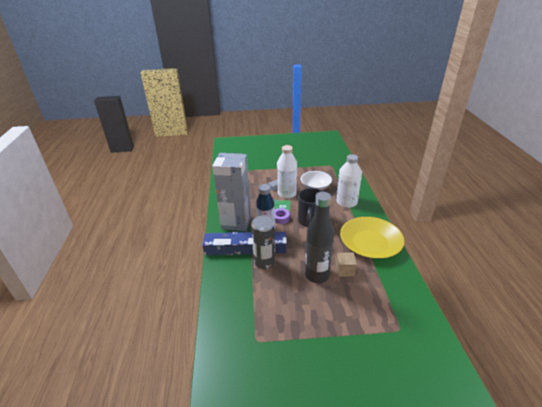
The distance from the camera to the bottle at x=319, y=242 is 768 millimeters.
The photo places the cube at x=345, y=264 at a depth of 839 millimeters.
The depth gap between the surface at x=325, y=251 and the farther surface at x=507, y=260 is 1388 millimeters.
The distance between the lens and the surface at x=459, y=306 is 1911 millimeters.
